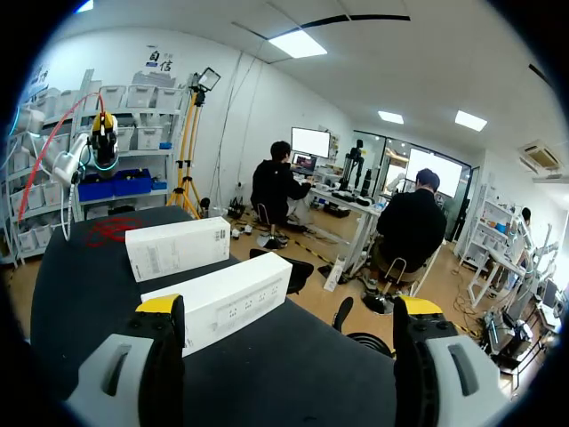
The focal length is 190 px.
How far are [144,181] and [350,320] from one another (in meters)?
2.253

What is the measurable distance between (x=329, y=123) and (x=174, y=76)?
12.615ft

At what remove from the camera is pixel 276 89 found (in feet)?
9.103

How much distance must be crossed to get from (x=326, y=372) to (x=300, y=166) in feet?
8.555

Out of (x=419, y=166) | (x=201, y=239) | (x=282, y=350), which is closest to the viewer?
(x=282, y=350)

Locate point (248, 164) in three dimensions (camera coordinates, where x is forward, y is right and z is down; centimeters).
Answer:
(302.7, -68.9, -90.5)

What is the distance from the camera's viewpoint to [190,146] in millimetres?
1884

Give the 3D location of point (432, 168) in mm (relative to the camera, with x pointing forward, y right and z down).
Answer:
(1455, 1462, -502)

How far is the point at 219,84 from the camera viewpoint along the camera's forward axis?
201.2 centimetres

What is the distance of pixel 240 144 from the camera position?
9.011ft

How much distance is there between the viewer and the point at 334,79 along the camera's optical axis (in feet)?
8.715

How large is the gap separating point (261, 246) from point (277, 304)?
184.7cm

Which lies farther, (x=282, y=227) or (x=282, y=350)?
(x=282, y=227)

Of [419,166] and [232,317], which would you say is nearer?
[232,317]

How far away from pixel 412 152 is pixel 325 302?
1.727 metres

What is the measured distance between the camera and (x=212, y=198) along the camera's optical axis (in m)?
2.713

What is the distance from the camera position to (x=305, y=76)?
281.1 cm

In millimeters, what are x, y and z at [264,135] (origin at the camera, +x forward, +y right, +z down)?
(3049, -435, -1438)

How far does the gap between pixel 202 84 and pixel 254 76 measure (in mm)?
1454

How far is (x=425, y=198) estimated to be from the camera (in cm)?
98.9

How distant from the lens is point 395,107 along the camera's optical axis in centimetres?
295.3

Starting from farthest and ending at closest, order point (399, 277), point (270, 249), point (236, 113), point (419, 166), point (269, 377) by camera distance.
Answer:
1. point (236, 113)
2. point (270, 249)
3. point (419, 166)
4. point (399, 277)
5. point (269, 377)

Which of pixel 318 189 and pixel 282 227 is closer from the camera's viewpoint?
pixel 318 189
